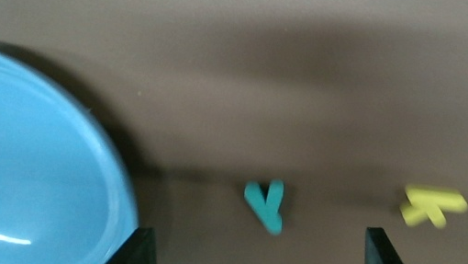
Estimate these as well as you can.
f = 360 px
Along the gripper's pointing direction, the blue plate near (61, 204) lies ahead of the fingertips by 0.058 m.
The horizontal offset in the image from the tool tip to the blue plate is 0.130 m left.
